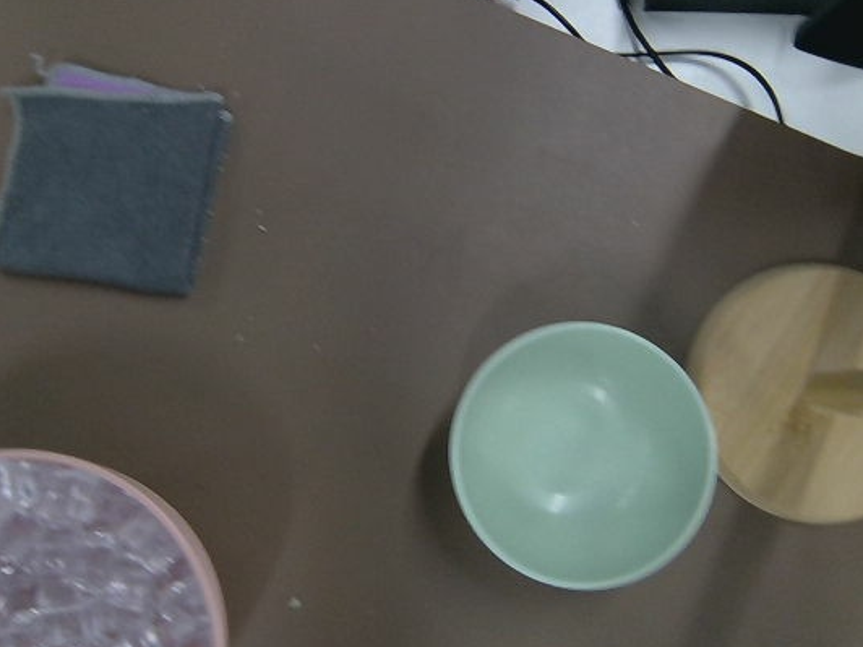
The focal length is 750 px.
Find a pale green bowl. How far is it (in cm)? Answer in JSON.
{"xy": [583, 459], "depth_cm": 42.6}
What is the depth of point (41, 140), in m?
0.455
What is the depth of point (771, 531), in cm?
42.9
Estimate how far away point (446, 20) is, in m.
0.472
